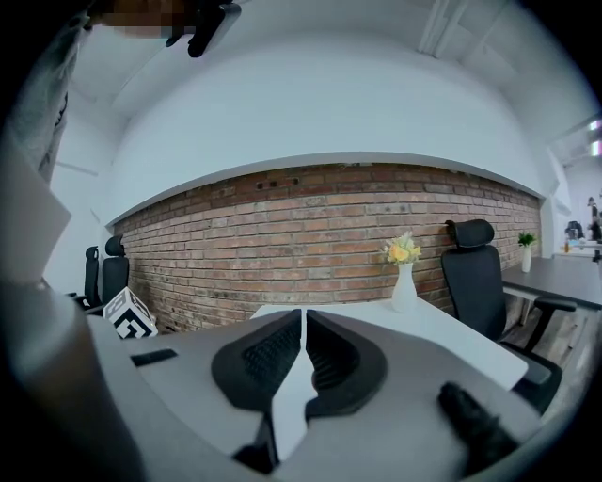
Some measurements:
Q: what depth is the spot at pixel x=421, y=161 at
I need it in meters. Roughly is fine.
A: 0.54 meters
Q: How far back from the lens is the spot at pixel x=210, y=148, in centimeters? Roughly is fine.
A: 61 centimeters
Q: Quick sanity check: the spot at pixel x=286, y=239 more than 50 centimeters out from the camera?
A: yes
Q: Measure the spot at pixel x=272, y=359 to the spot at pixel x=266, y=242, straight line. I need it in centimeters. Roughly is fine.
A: 67 centimeters
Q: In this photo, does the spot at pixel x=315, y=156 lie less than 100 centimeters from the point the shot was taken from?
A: yes
